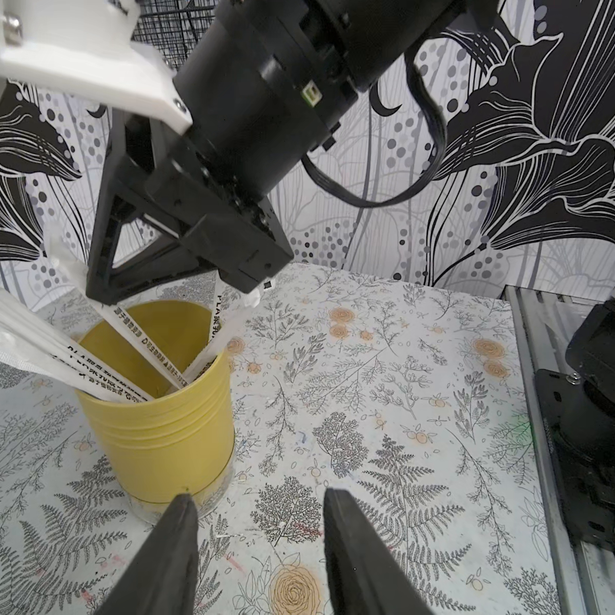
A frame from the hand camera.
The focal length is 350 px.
Query: Along the gripper's pointing direction, how far is the fingertip plane from the yellow cup?
A) 10.9 cm B) 2.6 cm C) 5.3 cm
Result: A)
Query: Horizontal alignment with the yellow cup requires moving which way, left or right?
A) right B) left
Result: B)
